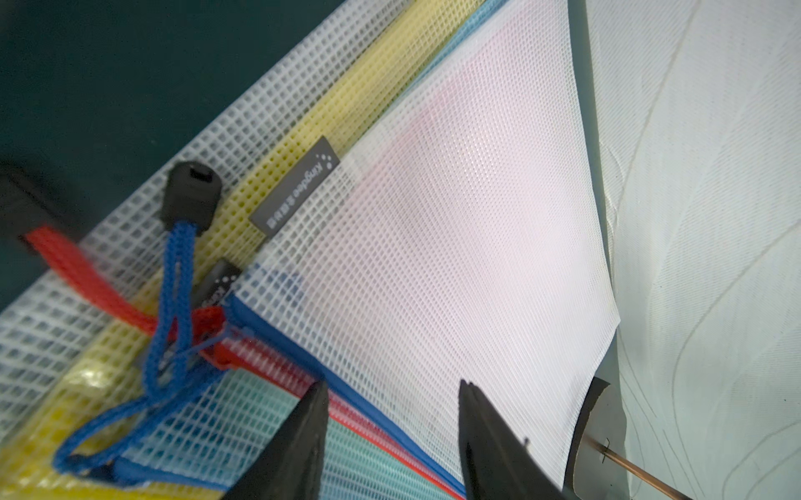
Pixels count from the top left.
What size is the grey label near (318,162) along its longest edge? Around 3.5 centimeters.
